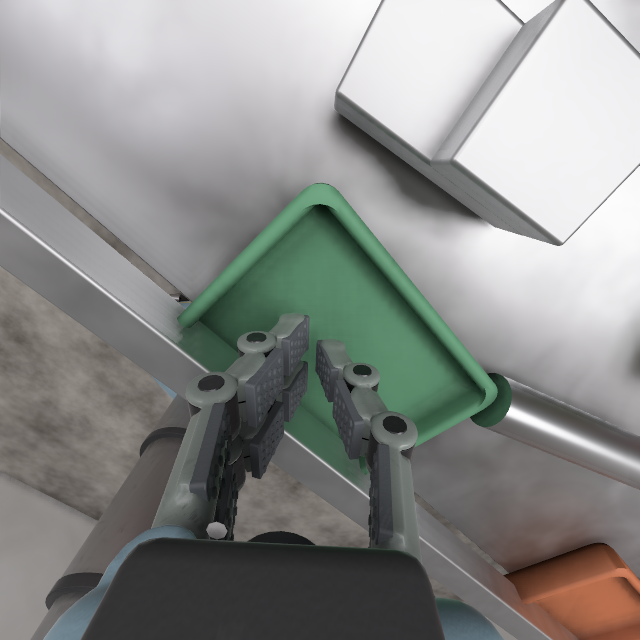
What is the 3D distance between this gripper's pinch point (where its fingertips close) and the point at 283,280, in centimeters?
4.7

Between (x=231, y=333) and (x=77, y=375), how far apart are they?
1.464m

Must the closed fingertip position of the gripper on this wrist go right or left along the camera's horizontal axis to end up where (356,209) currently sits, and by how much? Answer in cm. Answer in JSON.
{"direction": "right", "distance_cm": 2.3}

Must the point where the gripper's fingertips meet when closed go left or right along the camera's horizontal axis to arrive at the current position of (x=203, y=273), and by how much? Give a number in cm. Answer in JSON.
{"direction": "left", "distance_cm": 6.2}

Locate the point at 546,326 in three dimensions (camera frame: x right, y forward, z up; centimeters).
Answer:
(13.6, 17.8, -0.4)

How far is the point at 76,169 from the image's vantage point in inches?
5.75

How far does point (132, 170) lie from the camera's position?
146 millimetres

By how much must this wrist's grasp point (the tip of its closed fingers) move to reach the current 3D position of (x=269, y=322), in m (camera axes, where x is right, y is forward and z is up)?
(-0.025, 0.028, 0.019)

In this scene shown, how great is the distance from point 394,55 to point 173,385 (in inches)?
6.67

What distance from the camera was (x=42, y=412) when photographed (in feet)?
4.415

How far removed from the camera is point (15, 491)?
1526 millimetres

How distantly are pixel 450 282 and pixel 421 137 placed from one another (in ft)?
0.263

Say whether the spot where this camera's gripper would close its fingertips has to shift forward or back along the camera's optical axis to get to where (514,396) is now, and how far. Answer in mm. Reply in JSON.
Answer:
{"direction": "forward", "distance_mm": 23}

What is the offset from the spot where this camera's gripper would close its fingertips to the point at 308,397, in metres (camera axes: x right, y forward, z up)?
(-0.004, 0.051, -0.031)

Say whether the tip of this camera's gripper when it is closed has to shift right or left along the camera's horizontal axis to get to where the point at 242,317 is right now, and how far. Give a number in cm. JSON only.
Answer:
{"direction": "left", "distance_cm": 4.1}

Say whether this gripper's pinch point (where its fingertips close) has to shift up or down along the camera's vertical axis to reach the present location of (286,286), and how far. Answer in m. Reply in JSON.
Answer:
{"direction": "up", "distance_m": 0.039}

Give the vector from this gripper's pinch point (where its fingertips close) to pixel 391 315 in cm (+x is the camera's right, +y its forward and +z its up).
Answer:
(4.5, 2.4, 2.3)

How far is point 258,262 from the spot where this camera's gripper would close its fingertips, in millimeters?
58

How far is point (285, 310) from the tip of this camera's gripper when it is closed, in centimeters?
3.8

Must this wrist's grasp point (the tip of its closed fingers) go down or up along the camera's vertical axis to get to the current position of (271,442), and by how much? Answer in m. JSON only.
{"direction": "down", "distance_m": 0.028}
